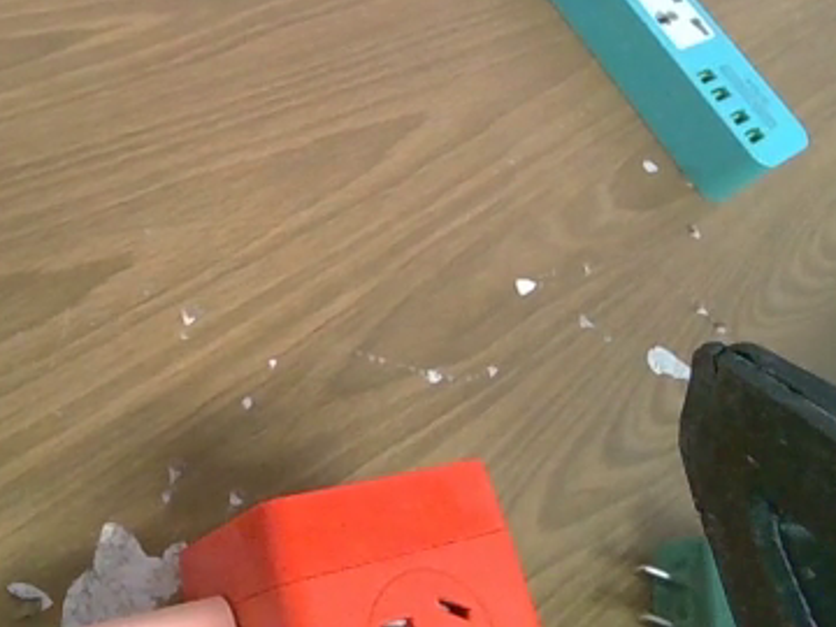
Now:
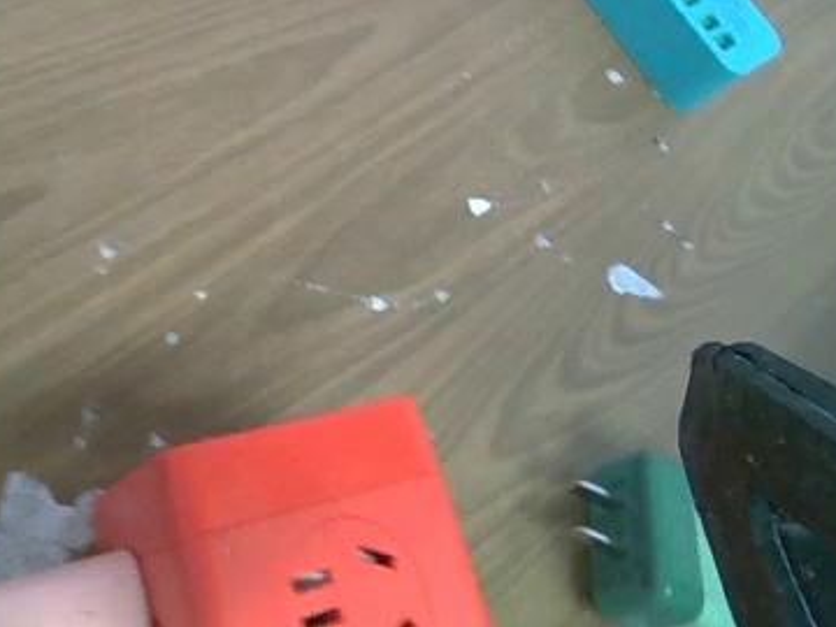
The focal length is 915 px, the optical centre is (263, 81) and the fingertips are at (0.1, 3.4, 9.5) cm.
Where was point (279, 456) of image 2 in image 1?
[362, 510]
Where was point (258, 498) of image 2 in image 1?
[344, 548]
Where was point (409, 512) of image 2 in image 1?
[482, 566]
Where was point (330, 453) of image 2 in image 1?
[409, 509]
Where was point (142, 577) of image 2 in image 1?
[237, 622]
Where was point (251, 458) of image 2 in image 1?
[336, 511]
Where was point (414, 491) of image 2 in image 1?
[485, 547]
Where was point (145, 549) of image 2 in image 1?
[237, 595]
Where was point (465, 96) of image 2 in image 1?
[511, 181]
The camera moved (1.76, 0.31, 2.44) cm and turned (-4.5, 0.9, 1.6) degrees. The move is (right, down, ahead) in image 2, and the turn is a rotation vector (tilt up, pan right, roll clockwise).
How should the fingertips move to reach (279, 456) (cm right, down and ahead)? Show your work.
Match in image 1: (362, 510)
Lens distortion: small
Without the rotation = (362, 510) rotated by (4.5, -0.9, -1.6) degrees = (355, 422)
Shift in x = 355 - 279 = 76 px
Pixels from centre = 355 - 263 = 92 px
Depth = (focal length * move right - pixels from centre * move ahead) / shift = (915 * 1.76 - 92 * 2.44) / 76 = (1610.4 - 224.48) / 76 = 1385.92 / 76 = 18.2 cm
Right of the camera = (x - centre x) * depth / focal length = (279 - 263) * 18.2 / 915 = 0.3 cm
Down from the camera = (y - centre y) * depth / focal length = (456 - 81) * 18.2 / 915 = 7.5 cm
From the fingertips = (right, down, depth) - fingertips = (0.3, 7.5, 18.2) - (0.1, 3.4, 9.5) = (0.2, 4.1, 8.7) cm
Would closing now pinch that exact spot? no
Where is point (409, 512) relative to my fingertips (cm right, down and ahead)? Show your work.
Match in image 1: (482, 566)
Lens distortion: small
Without the rotation = (482, 566) rotated by (4.5, -0.9, -1.6) degrees = (471, 470)
Shift in x = 471 - 409 = 62 px
Pixels from centre = 471 - 263 = 208 px
Depth = (focal length * move right - pixels from centre * move ahead) / shift = (915 * 1.76 - 208 * 2.44) / 62 = (1610.4 - 507.52) / 62 = 1102.88 / 62 = 17.8 cm
Right of the camera = (x - centre x) * depth / focal length = (409 - 263) * 17.8 / 915 = 2.8 cm
Down from the camera = (y - centre y) * depth / focal length = (512 - 81) * 17.8 / 915 = 8.4 cm
From the fingertips = (right, down, depth) - fingertips = (2.8, 8.4, 17.8) - (0.1, 3.4, 9.5) = (2.7, 5.0, 8.3) cm
Would closing now pinch that exact spot? no
